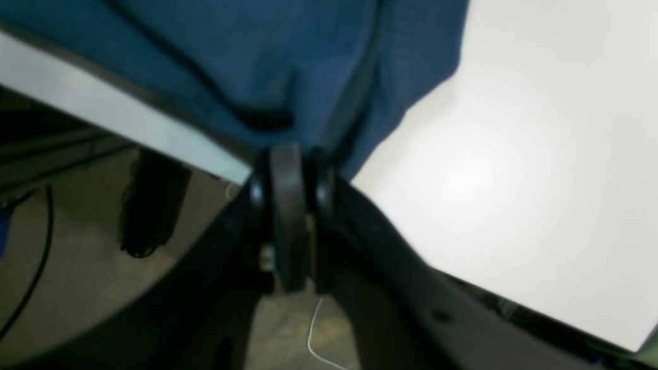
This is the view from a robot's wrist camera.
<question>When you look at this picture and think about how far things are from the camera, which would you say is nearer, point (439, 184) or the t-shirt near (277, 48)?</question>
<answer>The t-shirt near (277, 48).</answer>
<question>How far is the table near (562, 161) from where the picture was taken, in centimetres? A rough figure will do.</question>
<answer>15cm.</answer>
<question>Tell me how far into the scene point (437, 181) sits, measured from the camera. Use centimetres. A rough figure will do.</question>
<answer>15cm.</answer>
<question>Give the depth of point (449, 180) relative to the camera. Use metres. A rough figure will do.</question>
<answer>0.15m.</answer>
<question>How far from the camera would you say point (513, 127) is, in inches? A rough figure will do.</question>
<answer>6in.</answer>
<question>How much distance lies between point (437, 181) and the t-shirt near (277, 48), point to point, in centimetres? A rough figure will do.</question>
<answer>8cm.</answer>
